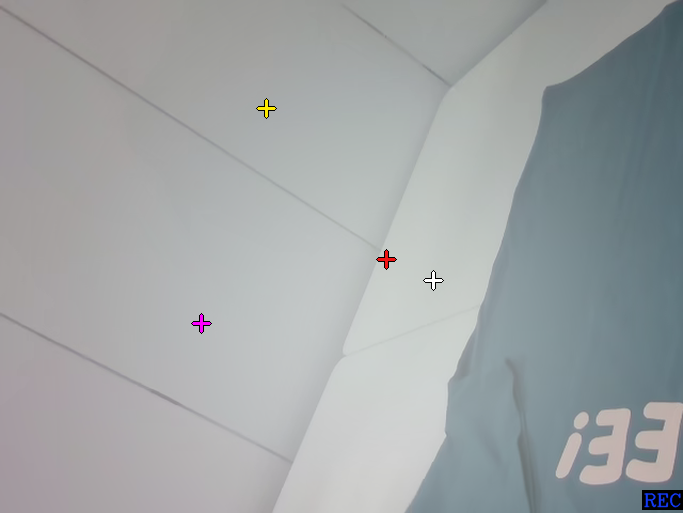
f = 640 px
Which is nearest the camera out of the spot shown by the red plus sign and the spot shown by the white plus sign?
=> the spot shown by the white plus sign
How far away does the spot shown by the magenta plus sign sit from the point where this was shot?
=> 0.976 meters
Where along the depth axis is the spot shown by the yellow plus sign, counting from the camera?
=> 1.102 meters
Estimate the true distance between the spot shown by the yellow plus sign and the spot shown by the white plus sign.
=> 0.456 meters
